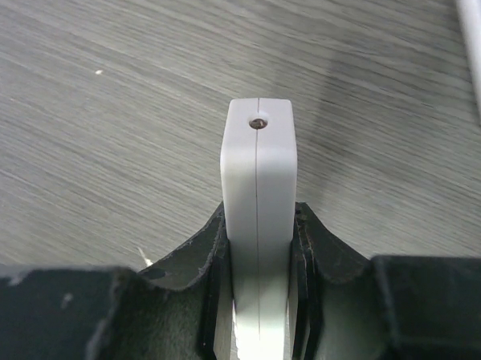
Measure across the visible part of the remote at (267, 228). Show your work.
Real size ≈ 1.9 cm
Endpoints: (226, 228), (293, 228)
Size in pixels = 293 - 226 = 67 px
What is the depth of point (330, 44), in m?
0.146
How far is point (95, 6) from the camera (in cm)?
16.9
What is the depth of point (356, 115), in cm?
15.5
